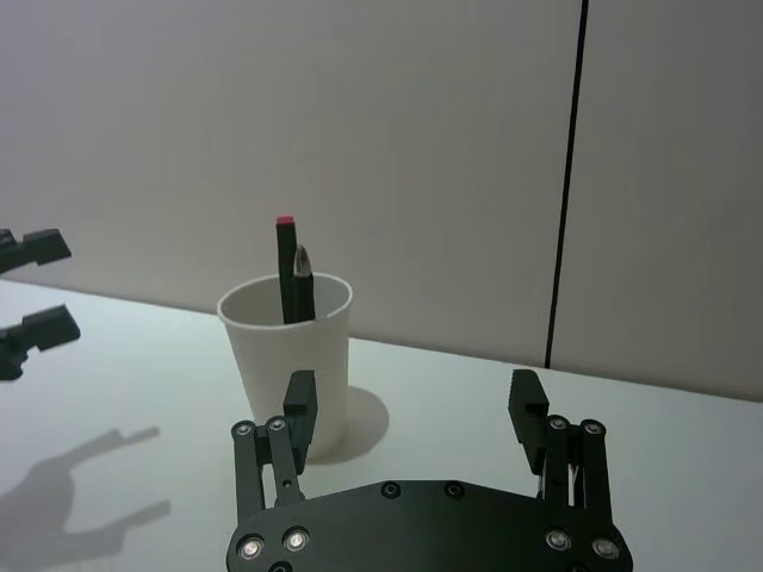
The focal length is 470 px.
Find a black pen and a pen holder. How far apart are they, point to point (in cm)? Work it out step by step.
Black pen: pixel (303, 268), depth: about 30.3 cm
Pen holder: pixel (271, 348), depth: about 27.6 cm
Offset across the image: about 5.0 cm
Depth offset = 30.3 - 27.6 = 2.7 cm
Total distance = sqrt(offset across the image^2 + depth offset^2) = sqrt(5.0^2 + 2.7^2) = 5.7 cm
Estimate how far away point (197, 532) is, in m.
0.277
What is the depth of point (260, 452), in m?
0.146
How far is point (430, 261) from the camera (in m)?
0.427
